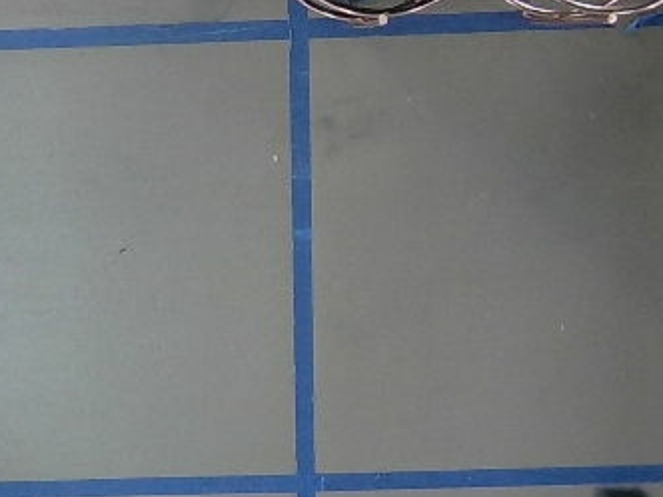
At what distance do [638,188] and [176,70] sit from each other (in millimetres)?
240

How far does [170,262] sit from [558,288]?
0.654 ft

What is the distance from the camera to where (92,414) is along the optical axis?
488mm

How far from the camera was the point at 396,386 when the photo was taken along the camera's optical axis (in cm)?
49.6

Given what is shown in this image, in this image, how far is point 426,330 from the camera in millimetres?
490

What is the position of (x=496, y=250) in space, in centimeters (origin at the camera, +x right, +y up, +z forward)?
(8.3, 0.0, 48.3)

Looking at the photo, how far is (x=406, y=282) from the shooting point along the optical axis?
1.587 ft

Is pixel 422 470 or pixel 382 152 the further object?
pixel 422 470

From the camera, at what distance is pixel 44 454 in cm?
49.1

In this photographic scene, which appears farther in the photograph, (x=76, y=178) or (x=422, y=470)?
(x=422, y=470)

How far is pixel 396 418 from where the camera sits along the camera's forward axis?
0.500 m

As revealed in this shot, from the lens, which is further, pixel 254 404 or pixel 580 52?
pixel 254 404

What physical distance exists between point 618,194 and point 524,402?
0.118m

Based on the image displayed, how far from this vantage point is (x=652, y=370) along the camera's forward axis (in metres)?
0.504

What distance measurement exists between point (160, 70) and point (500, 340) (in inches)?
8.78

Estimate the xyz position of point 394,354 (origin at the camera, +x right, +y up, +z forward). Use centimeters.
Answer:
(3.2, -5.5, 49.2)

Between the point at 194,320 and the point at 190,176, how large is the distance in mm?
76

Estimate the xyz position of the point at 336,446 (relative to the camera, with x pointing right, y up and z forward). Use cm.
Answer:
(0.2, -10.4, 50.2)

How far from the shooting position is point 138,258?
0.470 meters

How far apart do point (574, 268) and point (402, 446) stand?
12.9 cm

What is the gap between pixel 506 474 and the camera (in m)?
0.512
